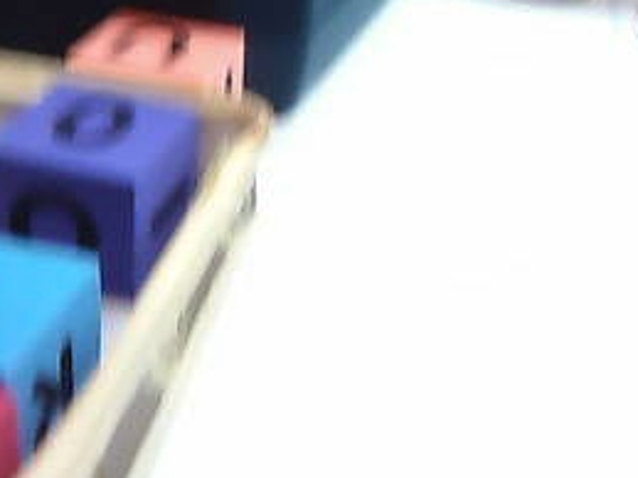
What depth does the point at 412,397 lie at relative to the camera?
0.352m

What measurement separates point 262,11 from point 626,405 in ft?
0.704

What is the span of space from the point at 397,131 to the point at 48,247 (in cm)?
18.2

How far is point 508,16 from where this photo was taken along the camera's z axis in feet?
2.051

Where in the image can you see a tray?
(117, 454)

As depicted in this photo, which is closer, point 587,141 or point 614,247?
point 614,247

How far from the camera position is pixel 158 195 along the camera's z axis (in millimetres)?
368

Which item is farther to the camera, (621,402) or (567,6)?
(567,6)

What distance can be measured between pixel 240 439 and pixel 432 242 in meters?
0.125

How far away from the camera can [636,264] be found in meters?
0.425

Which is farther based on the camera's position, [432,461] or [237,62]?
[237,62]

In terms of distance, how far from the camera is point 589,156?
1.621 feet

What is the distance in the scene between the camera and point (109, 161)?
354mm

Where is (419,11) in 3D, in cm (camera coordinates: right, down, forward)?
(5.6, -12.8, 61.9)

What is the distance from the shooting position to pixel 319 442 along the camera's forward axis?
334 millimetres

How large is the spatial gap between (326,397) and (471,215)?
12.5 cm

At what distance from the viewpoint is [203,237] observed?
335 mm

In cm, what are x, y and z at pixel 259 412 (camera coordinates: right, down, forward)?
(-1.7, 5.1, 34.2)
